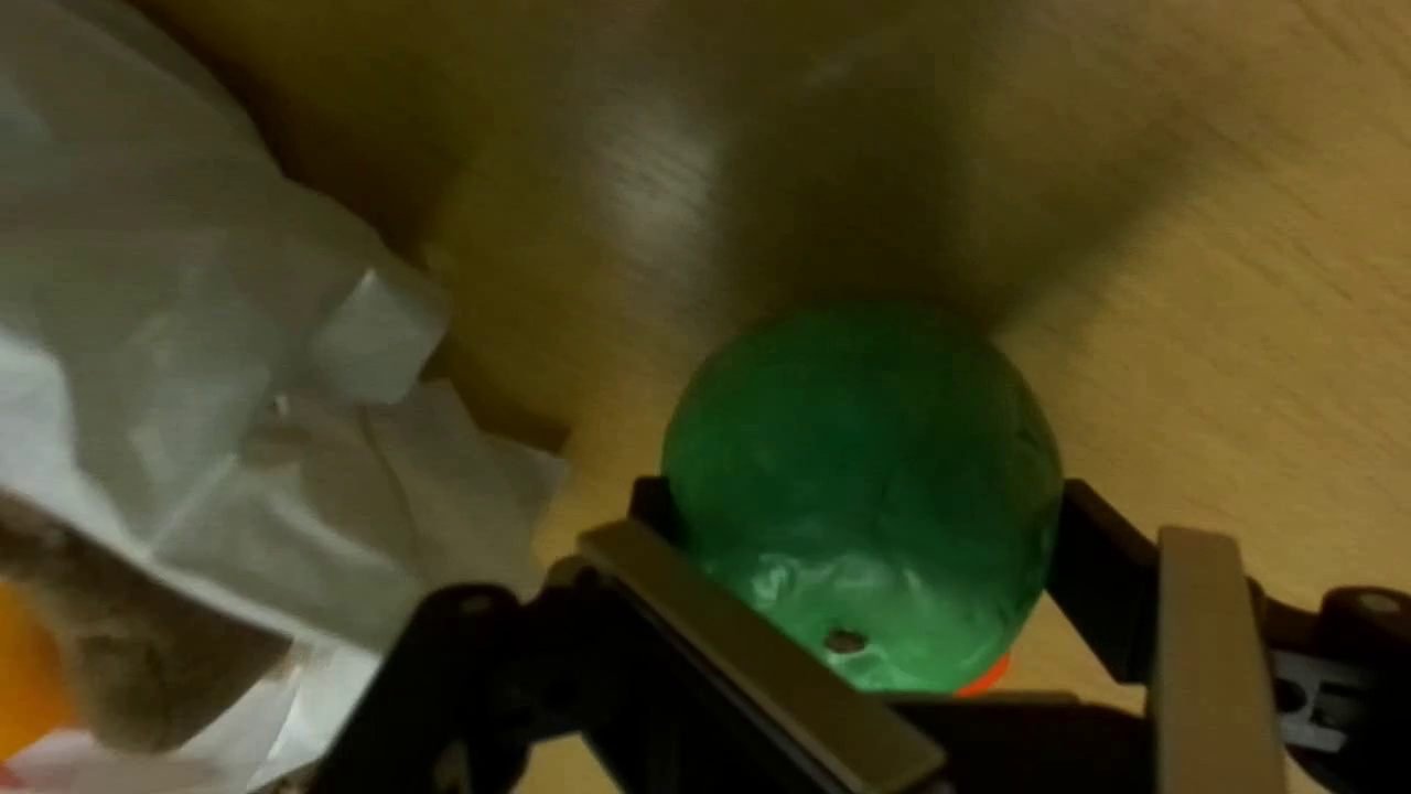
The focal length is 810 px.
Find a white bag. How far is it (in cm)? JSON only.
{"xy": [178, 276], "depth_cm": 12.3}
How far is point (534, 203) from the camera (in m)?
0.191
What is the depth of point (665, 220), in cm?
19.0
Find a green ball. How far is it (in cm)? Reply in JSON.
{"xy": [859, 463], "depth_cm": 12.5}
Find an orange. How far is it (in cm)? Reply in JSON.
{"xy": [30, 673], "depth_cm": 19.4}
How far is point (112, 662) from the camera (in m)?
0.184
